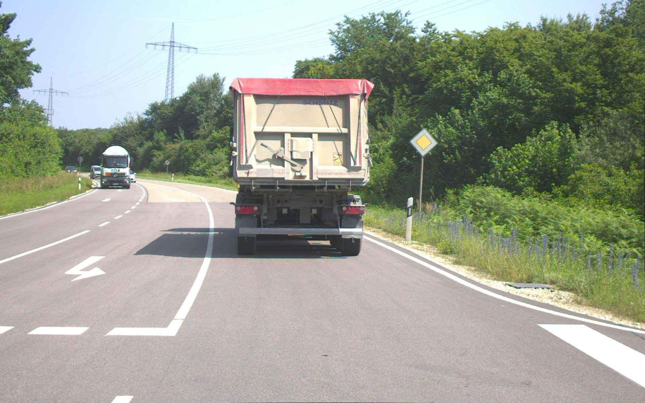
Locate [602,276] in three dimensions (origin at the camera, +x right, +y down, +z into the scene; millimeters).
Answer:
(3959, 1107, 16123)

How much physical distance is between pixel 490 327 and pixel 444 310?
5.02 feet

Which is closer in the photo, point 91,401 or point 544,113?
point 91,401

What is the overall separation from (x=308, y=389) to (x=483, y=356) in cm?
234

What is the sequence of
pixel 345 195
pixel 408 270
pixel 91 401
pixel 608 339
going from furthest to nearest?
pixel 345 195, pixel 408 270, pixel 608 339, pixel 91 401

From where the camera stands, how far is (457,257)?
2423 cm

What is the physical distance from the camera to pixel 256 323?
12.4 m

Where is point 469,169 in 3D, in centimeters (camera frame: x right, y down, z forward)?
(650, -120, 5012)

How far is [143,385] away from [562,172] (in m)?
32.5

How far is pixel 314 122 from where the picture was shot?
21.1 meters

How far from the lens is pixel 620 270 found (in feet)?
58.6

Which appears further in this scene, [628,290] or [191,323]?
[628,290]

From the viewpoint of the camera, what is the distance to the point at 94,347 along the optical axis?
10536 millimetres

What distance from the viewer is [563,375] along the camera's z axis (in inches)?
369

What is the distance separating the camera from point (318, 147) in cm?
2086

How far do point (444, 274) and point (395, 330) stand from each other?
686cm

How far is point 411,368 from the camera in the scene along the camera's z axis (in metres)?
9.63

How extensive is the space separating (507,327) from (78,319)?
4653mm

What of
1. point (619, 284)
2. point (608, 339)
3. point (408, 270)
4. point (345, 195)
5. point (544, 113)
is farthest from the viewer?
point (544, 113)

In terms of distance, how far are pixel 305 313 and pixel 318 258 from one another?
897cm

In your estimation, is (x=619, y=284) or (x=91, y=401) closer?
(x=91, y=401)

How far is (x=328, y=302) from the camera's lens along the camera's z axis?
14.6m

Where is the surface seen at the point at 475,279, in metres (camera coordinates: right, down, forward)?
(2.47, 1.30, 18.34)
